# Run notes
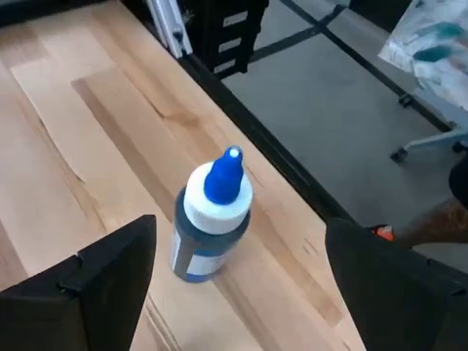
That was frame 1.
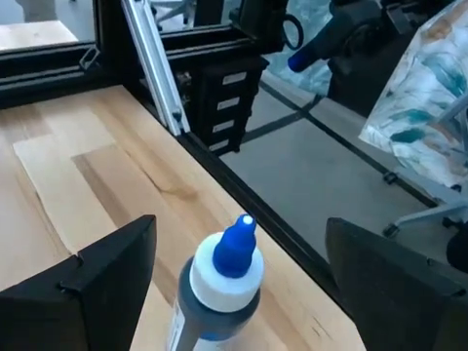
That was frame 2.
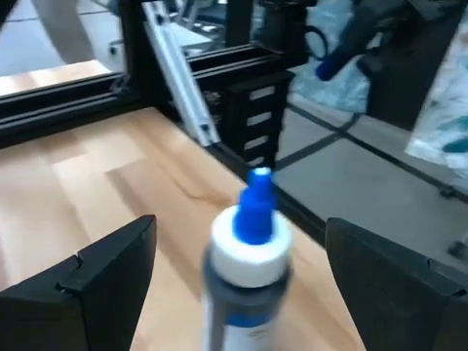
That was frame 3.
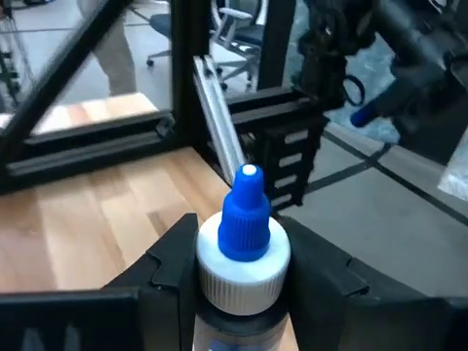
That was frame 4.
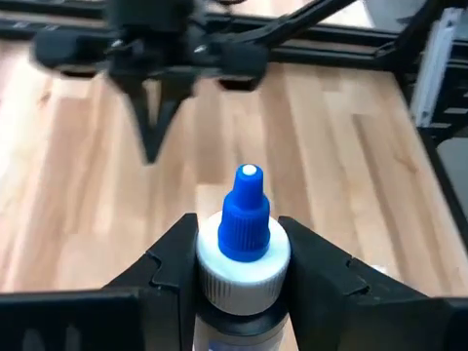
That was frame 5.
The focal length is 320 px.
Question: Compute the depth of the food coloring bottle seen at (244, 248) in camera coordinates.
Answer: Somewhere near 8.2 centimetres.

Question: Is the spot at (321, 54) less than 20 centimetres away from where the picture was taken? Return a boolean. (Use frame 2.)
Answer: False

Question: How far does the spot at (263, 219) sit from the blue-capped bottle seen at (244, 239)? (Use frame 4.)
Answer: Just about 0.7 centimetres.

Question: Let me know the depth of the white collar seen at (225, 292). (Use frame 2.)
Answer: Close to 11.2 centimetres.

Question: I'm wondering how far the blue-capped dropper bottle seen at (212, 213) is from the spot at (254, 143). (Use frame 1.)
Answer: They're about 15.2 centimetres apart.

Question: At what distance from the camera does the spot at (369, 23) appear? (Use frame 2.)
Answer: Close to 33.6 centimetres.

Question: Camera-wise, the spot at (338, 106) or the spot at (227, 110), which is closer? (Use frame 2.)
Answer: The spot at (227, 110) is closest.

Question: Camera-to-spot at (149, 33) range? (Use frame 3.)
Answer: That's 31.9 centimetres.

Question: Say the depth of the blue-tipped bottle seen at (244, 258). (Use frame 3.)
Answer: Depth: 10.2 centimetres.

